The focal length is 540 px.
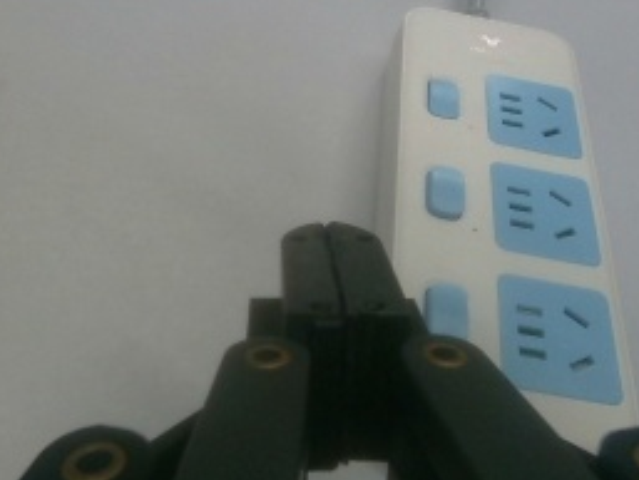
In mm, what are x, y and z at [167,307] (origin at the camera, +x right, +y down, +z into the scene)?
(-49, 22, 172)

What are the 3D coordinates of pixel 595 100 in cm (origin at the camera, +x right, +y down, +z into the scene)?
(12.6, -6.4, 25.6)

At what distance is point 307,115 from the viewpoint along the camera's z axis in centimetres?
21.9

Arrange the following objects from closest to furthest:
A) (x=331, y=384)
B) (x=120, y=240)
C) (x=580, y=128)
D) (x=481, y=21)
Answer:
1. (x=331, y=384)
2. (x=120, y=240)
3. (x=580, y=128)
4. (x=481, y=21)

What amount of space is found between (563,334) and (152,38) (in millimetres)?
190

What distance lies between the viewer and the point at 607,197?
0.23m

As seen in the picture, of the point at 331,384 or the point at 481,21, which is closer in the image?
the point at 331,384

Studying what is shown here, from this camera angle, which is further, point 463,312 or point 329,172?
point 329,172

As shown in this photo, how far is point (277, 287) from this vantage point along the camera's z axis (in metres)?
0.18

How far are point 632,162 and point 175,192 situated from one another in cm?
19.3

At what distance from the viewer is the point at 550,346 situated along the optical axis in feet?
0.51

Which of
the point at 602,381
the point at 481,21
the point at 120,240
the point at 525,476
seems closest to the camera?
the point at 525,476

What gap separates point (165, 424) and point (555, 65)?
0.19 meters

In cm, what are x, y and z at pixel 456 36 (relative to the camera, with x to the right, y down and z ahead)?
(5.3, -8.0, 21.5)

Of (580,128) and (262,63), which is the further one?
(262,63)

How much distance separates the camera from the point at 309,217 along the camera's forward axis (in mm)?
198

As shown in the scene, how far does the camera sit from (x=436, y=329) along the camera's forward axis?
5.94 inches

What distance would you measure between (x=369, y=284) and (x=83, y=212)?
0.13 metres

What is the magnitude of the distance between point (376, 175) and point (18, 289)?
0.13 m

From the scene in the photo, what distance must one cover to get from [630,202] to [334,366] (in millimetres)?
196

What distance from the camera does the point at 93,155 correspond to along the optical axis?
0.629ft

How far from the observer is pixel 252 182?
200 millimetres

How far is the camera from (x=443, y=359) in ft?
0.24
